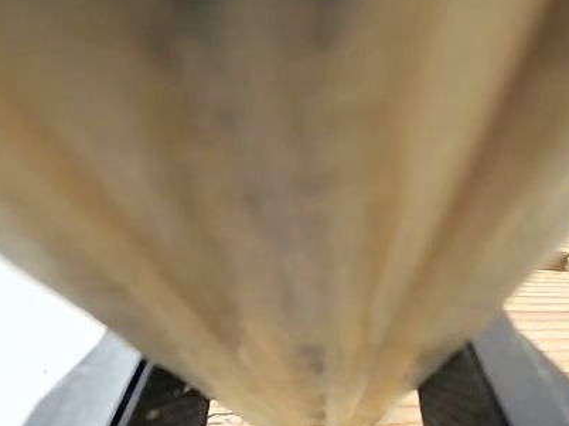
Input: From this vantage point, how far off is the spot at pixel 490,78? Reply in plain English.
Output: The spot at pixel 490,78 appears at a camera distance of 3.9 centimeters.
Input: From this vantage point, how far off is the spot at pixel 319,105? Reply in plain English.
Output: The spot at pixel 319,105 appears at a camera distance of 4.1 centimeters.
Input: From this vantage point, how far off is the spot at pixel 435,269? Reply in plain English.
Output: The spot at pixel 435,269 appears at a camera distance of 5.3 centimeters.
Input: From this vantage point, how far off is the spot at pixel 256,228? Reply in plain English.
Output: The spot at pixel 256,228 appears at a camera distance of 4.9 centimeters.
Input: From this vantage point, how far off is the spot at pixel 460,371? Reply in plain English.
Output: The spot at pixel 460,371 appears at a camera distance of 6.4 centimeters.
